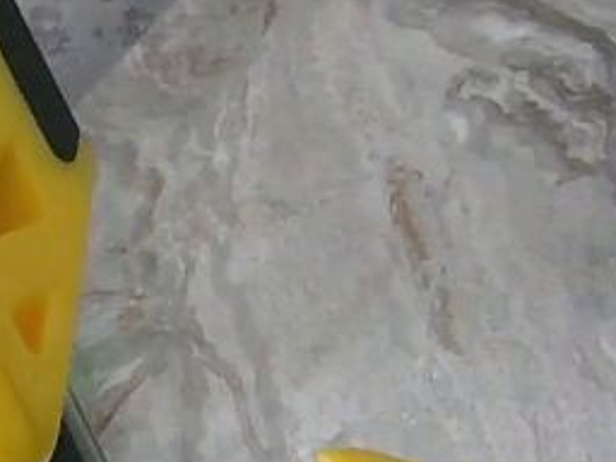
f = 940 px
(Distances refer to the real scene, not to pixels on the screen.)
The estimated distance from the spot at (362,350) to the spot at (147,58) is 14 in.
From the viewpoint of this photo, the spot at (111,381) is 21 in away.
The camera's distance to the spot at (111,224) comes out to 24 in.
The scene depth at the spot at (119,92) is 28 in.
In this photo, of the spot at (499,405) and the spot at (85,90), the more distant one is the spot at (85,90).
